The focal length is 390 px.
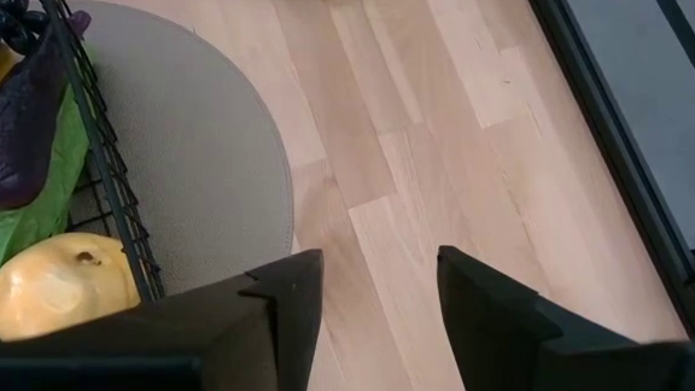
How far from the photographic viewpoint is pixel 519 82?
37.8 cm

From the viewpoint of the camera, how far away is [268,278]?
0.274 ft

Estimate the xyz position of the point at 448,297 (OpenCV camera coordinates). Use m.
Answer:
(0.025, 0.025, 0.096)

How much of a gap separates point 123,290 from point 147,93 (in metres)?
0.21

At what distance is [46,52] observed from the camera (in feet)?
0.75

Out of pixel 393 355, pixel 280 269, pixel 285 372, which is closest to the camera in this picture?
pixel 285 372

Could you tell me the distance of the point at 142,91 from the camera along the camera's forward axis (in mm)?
337

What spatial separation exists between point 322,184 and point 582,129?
254mm

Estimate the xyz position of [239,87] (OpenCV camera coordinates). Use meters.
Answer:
(-0.097, -0.096, 0.347)

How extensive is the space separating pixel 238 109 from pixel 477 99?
8.67 inches

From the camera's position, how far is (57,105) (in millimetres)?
224

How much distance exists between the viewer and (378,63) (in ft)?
1.20

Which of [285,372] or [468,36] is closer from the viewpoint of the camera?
[285,372]

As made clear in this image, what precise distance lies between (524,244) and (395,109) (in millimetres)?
167

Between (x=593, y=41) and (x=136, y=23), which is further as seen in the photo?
(x=593, y=41)

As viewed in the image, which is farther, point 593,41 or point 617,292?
point 593,41

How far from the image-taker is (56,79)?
226 millimetres

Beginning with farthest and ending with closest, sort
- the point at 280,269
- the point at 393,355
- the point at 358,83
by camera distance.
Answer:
the point at 358,83 > the point at 393,355 > the point at 280,269

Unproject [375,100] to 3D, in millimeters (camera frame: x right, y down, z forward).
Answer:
(26, -86, 358)

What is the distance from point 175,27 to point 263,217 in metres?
0.19

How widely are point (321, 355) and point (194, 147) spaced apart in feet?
0.67

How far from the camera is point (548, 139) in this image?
0.37 meters

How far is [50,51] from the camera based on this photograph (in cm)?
22.9
